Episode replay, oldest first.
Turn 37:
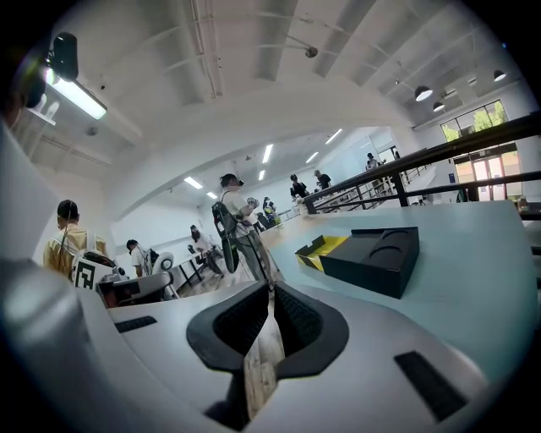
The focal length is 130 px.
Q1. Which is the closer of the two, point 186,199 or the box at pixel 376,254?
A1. The nearer one is the box at pixel 376,254.

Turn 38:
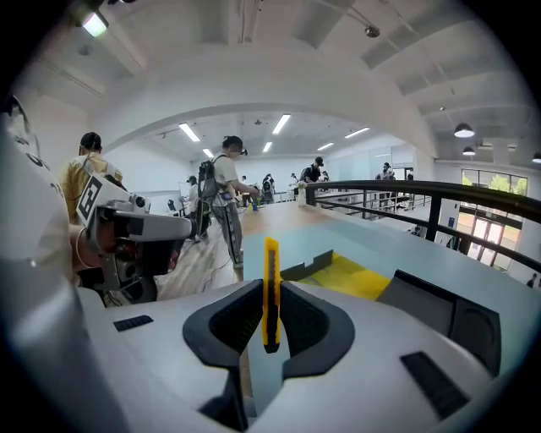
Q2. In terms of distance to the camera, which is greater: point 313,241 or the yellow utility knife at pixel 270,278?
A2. My answer is point 313,241.

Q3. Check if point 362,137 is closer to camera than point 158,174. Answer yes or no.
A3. no

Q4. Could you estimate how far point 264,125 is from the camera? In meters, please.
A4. Close to 3.68 meters.

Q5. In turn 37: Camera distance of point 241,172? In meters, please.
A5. Close to 4.77 meters.

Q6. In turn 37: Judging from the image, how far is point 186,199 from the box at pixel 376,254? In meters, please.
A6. Roughly 6.03 meters in a straight line.

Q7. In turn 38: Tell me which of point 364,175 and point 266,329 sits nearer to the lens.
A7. Point 266,329 is nearer.

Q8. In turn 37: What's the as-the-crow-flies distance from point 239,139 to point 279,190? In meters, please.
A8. It's about 3.43 meters.

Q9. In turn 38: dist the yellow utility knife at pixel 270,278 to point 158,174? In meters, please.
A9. Looks like 4.76 meters.

